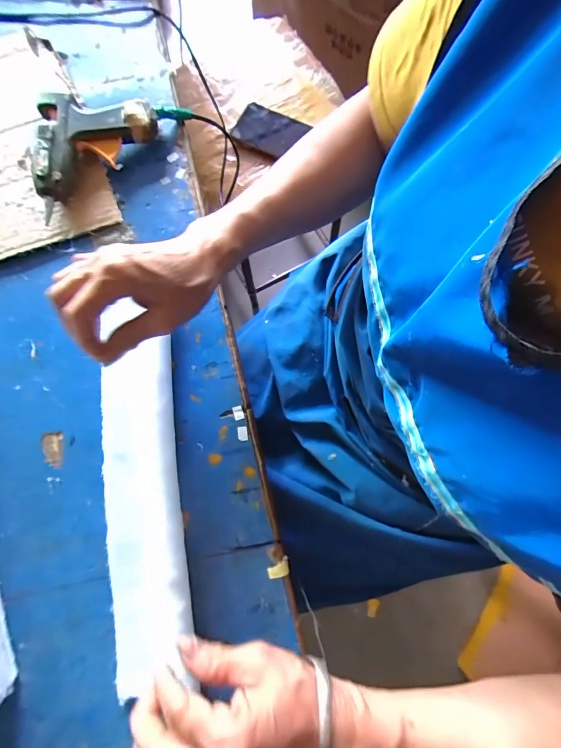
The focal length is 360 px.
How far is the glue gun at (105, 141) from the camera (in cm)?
36.7
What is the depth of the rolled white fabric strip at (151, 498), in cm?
29.4
